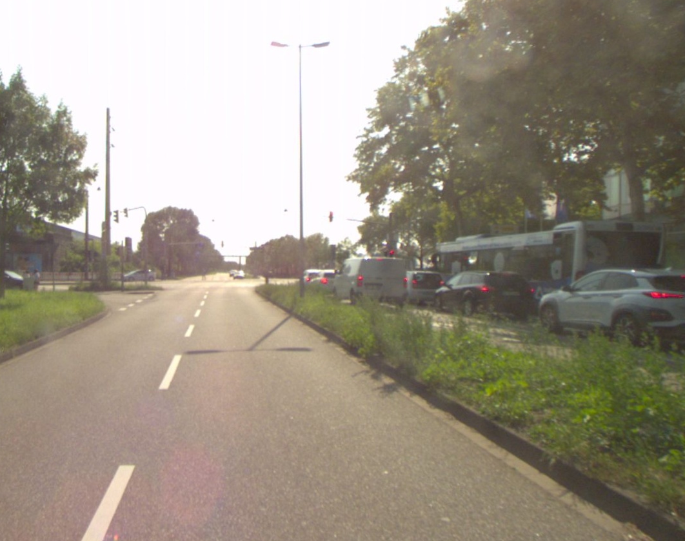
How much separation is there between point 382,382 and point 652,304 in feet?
20.5

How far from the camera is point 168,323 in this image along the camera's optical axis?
17016 millimetres

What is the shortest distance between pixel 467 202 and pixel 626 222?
76.4 feet

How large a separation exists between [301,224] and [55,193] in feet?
30.8

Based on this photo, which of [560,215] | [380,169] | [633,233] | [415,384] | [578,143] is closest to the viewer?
[415,384]

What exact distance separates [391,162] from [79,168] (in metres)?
23.3

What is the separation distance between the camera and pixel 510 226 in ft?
115

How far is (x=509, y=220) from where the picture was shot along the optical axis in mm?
43162

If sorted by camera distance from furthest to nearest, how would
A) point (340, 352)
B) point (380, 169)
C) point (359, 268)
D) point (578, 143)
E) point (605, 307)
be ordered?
point (380, 169) > point (578, 143) > point (359, 268) > point (605, 307) > point (340, 352)

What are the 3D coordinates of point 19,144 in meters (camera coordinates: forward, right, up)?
(19.60, -11.99, 4.75)

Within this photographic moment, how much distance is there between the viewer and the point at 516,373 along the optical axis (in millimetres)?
8075

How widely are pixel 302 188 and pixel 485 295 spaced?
797cm

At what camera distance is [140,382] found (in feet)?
26.8

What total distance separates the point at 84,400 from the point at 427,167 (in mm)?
31204

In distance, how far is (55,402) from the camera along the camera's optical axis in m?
6.82

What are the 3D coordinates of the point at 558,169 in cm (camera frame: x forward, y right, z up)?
(3136, 952, 478)

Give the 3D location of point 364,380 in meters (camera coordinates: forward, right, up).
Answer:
(8.93, 0.20, -1.60)

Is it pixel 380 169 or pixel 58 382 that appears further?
pixel 380 169

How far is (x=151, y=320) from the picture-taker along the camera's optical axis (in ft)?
59.6

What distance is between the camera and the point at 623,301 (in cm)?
1302

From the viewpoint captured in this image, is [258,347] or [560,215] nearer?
[258,347]

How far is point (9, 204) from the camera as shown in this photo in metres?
22.0
